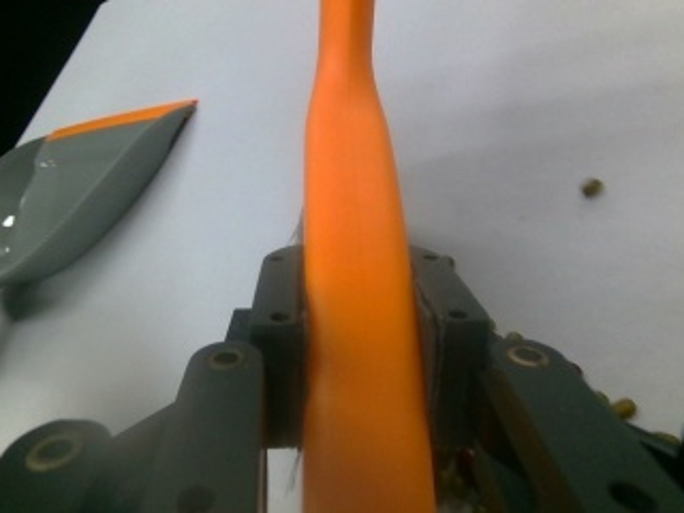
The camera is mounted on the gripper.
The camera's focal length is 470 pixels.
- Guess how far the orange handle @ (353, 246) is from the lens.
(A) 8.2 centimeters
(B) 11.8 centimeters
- A
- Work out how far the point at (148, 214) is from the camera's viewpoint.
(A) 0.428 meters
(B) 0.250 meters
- B
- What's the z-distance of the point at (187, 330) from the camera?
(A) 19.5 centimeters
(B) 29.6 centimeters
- A
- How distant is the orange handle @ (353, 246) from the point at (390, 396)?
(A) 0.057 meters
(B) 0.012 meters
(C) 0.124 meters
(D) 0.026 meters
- D
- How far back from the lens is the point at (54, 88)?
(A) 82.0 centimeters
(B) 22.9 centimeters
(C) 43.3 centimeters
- C
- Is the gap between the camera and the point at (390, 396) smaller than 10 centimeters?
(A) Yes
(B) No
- A
